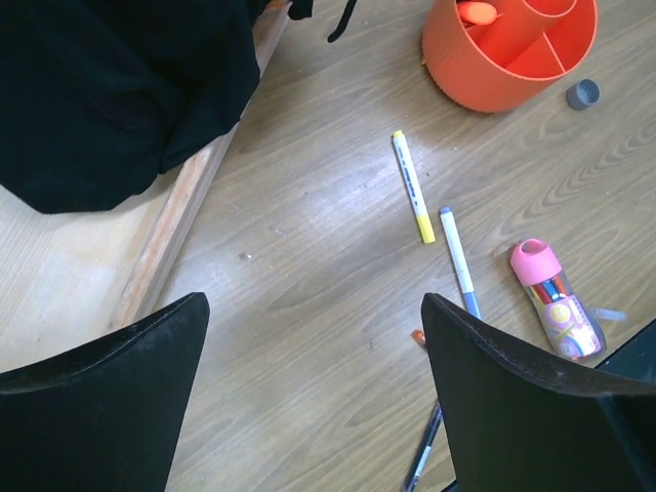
the yellow highlighter at (411, 178) lateral side relative to the gripper ... right
lens-to-yellow highlighter at (411, 178) distance ... 0.42 m
